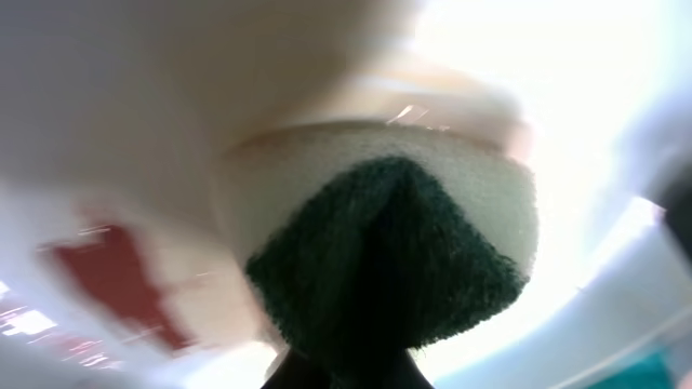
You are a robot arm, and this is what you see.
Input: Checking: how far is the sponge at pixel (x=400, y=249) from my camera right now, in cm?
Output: Around 7.2 cm.
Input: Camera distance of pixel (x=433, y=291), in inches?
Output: Around 2.7 in.
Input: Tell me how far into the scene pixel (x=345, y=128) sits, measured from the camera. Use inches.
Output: Around 3.0 in.
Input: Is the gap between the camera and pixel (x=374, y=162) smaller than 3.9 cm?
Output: No.
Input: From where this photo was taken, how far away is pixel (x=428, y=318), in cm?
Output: Around 6.8 cm.
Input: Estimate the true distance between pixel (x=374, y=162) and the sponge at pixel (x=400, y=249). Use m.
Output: Around 0.019 m.
